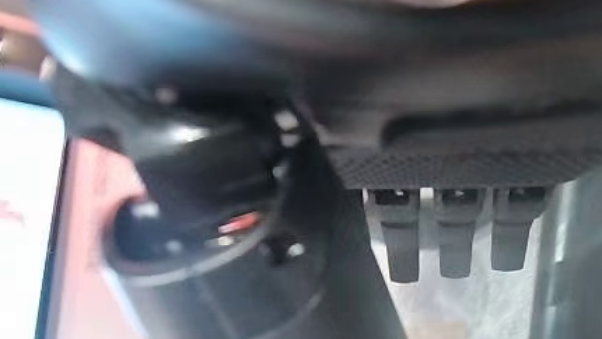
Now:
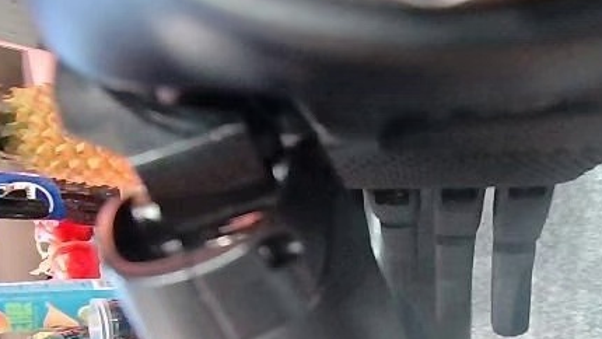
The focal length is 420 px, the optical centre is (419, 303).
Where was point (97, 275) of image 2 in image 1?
hidden
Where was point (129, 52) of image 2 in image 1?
on the gripper
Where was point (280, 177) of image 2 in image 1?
on the gripper
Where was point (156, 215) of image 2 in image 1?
on the gripper
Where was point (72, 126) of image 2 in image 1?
on the gripper
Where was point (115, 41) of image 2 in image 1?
on the gripper
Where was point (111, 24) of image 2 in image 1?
on the gripper
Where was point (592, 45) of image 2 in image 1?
on the gripper
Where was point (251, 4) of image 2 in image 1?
on the gripper
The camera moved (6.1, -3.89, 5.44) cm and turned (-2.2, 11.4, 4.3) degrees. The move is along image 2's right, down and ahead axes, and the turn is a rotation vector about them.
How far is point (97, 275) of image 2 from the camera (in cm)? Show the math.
Same point in image 1: hidden, so can't triangulate
Depth by eye ≈ 62.8 cm
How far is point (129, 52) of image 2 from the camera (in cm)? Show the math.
Same point in image 1: it moves with the camera, so can't triangulate
Depth by eye ≈ 4.5 cm
